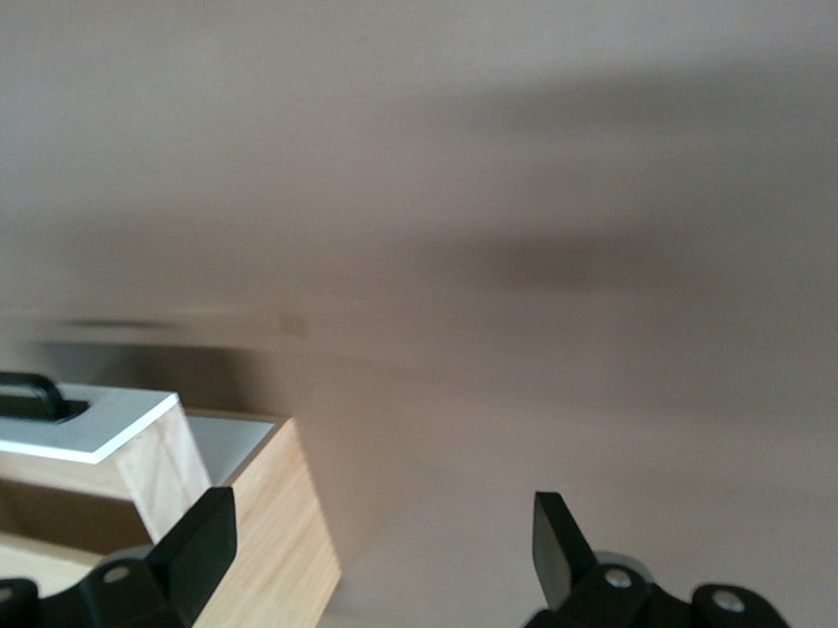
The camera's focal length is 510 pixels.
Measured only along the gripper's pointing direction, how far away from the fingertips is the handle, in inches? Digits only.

9.2

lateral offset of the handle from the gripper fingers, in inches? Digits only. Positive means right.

-10.7

